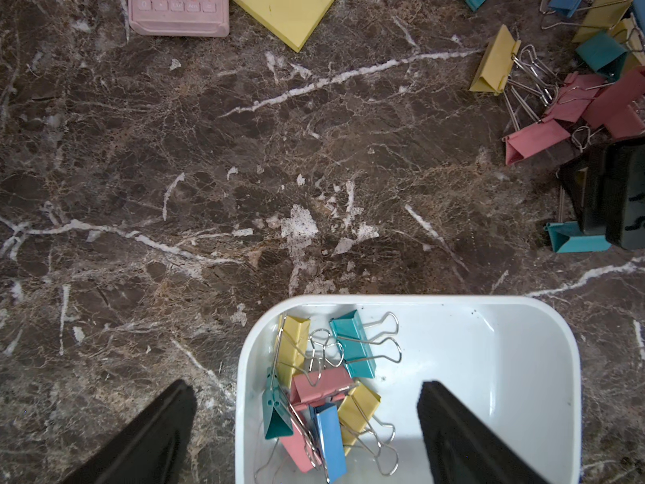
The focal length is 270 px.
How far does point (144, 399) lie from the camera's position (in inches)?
8.84

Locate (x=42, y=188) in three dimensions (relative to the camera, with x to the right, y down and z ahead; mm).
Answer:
(-238, -43, 215)

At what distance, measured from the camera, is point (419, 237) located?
0.858ft

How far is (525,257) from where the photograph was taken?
27.7cm

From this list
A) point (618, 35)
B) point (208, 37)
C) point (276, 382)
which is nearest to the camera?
point (276, 382)

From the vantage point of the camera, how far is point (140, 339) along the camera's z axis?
0.737ft

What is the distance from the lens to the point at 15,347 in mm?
210

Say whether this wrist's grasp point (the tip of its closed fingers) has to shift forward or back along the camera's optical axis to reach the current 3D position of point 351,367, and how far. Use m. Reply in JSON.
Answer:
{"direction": "forward", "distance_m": 0.144}

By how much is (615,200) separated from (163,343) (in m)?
0.36

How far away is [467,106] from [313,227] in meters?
0.19

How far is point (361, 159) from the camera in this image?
0.26 meters

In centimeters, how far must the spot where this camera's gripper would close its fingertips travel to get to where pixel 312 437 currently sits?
15.7

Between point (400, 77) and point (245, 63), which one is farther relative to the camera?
point (400, 77)

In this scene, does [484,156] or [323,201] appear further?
[484,156]

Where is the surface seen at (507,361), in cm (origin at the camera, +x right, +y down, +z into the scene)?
(16.6, 10.1, 25.6)

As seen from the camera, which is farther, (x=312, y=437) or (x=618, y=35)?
(x=618, y=35)

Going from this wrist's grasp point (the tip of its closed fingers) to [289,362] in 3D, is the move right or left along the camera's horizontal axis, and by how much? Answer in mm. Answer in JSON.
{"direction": "left", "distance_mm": 22}

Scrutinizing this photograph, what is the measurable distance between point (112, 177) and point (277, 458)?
0.27 meters

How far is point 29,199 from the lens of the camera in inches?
8.39

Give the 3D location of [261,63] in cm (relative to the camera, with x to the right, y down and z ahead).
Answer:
(-5.6, -15.2, 24.2)

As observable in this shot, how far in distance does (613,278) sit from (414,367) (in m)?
0.22

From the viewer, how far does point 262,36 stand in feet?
0.80

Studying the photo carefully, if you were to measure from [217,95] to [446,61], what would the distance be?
0.719ft

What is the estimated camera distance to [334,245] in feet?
0.82

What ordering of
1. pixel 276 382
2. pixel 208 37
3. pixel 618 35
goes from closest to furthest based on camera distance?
pixel 276 382
pixel 208 37
pixel 618 35

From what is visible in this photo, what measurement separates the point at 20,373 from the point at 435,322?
0.36 meters

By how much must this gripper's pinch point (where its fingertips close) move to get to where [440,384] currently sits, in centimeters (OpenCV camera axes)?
(4.6, -0.4, 0.1)
